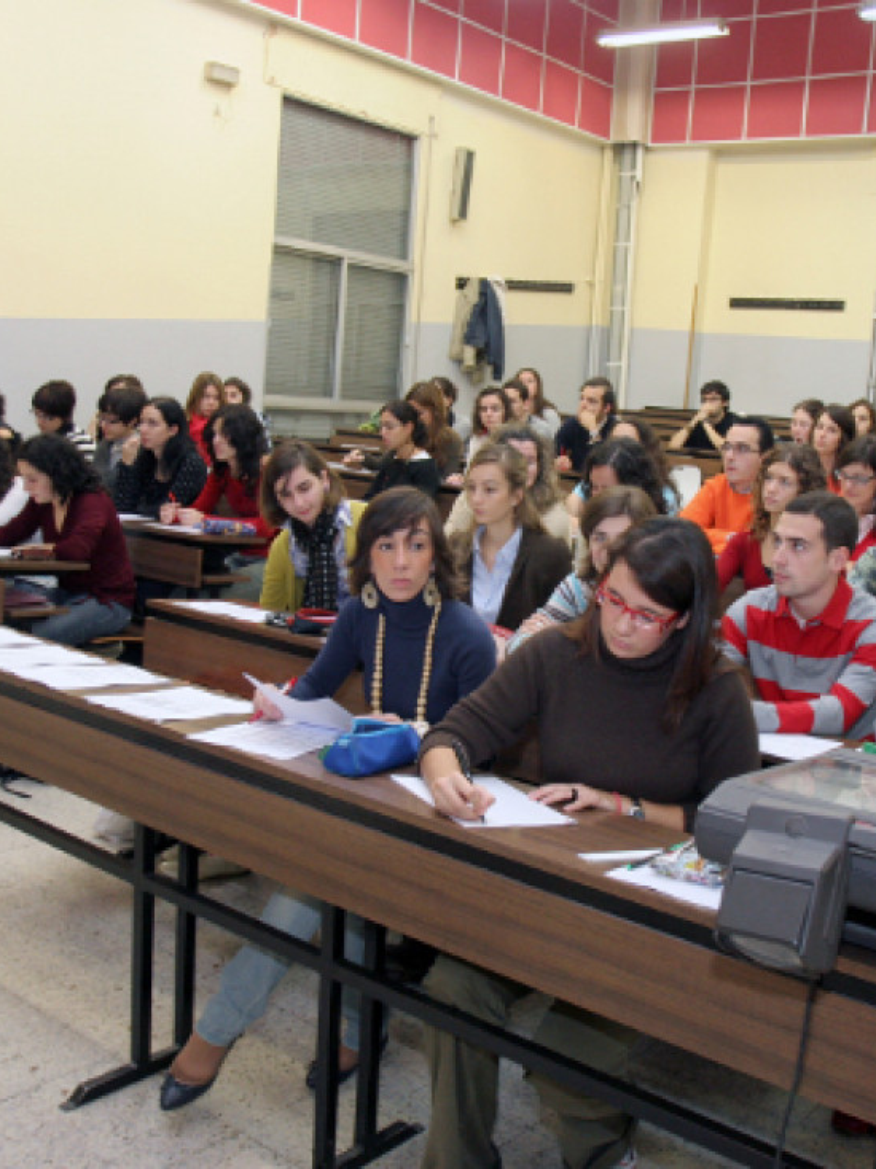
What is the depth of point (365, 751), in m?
2.113
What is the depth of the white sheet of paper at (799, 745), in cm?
259.6
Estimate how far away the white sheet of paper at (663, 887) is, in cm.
165.6
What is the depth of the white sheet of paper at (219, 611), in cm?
373.8
